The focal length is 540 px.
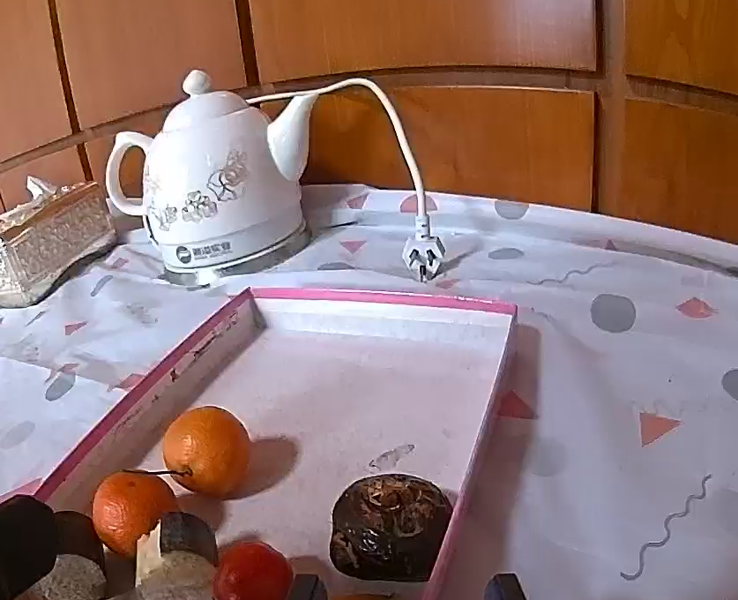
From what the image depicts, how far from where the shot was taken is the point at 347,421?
27.2cm

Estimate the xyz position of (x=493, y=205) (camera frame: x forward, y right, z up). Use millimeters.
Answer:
(481, 110, 89)

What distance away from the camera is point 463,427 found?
25.7 cm

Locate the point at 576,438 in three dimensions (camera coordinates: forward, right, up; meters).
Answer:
(0.248, 0.103, -0.065)

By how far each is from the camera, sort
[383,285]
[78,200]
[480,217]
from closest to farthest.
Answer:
1. [383,285]
2. [480,217]
3. [78,200]

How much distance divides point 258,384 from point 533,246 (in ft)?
0.89

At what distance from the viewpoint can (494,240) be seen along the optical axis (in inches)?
19.09

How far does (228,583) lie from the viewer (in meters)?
0.17

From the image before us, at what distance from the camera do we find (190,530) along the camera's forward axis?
179 millimetres

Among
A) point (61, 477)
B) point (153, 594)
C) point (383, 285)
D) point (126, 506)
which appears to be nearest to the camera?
point (153, 594)

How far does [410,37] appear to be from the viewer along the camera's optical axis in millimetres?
487

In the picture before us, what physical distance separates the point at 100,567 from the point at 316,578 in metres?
0.13

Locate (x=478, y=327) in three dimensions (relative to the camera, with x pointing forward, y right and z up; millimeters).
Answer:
(318, 64, -16)

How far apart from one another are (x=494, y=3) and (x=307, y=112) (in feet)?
0.64

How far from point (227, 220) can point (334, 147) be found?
0.17 metres

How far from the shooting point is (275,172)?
18.87 inches

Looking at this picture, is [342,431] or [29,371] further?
[29,371]

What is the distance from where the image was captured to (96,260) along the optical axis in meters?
0.64

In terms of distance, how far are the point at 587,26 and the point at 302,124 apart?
0.26m

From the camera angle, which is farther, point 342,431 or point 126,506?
point 342,431

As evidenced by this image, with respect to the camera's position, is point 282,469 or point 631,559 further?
point 282,469

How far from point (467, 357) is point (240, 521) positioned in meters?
0.16

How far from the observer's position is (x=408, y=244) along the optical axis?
43.4cm
